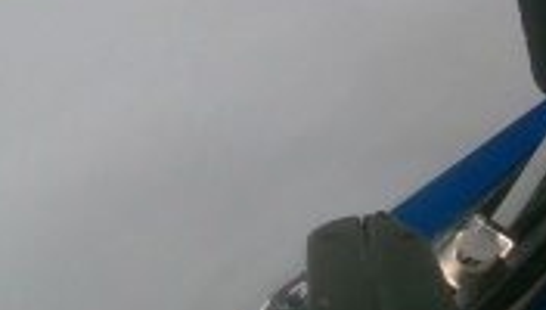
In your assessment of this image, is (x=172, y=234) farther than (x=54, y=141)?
No

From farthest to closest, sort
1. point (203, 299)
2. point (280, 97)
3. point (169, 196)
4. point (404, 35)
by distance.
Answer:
point (404, 35) > point (280, 97) > point (169, 196) > point (203, 299)

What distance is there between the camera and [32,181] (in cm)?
18.0

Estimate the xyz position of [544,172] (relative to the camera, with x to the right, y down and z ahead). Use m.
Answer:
(0.053, 0.003, 0.130)

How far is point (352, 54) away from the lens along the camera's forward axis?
0.218 m

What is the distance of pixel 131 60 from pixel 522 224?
14.0 centimetres

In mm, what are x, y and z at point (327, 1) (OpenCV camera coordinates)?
(19, -53, 241)

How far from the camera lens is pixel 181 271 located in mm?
156

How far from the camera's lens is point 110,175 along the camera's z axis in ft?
0.594

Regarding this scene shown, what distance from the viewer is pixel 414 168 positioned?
0.588ft

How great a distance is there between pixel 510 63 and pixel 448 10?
0.033 meters

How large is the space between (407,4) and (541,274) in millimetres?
136

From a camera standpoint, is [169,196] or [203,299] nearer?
[203,299]

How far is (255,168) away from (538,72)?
0.096m

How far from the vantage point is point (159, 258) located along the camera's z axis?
15.9cm

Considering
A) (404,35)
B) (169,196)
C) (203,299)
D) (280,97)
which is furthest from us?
(404,35)

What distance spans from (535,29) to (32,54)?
0.565 feet

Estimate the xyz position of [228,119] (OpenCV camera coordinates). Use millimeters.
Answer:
(-13, -10, 196)

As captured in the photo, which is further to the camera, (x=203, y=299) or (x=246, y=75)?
(x=246, y=75)

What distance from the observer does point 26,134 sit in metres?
0.194

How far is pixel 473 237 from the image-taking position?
4.10 inches

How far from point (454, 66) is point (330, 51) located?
3.9 centimetres

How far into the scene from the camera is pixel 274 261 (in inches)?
6.21
